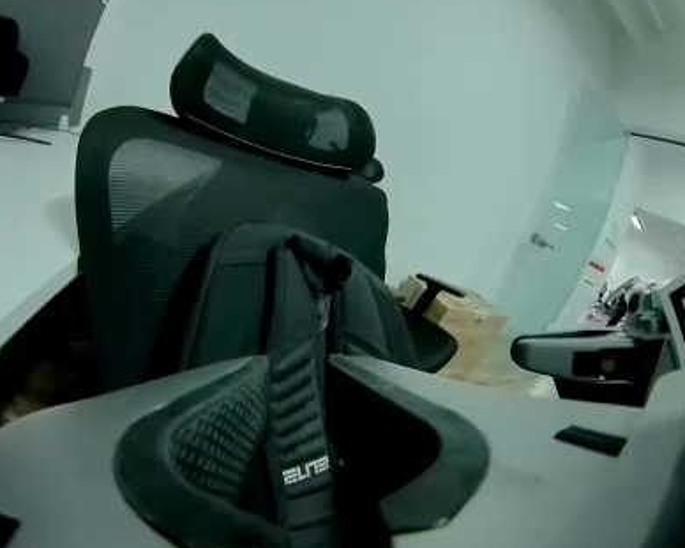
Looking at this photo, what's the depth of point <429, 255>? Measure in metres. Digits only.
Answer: 1.93
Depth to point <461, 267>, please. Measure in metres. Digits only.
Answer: 2.11
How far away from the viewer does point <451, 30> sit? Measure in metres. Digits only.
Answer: 1.22
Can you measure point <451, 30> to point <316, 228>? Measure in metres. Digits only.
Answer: 1.76
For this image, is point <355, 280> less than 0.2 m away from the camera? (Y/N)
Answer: N.
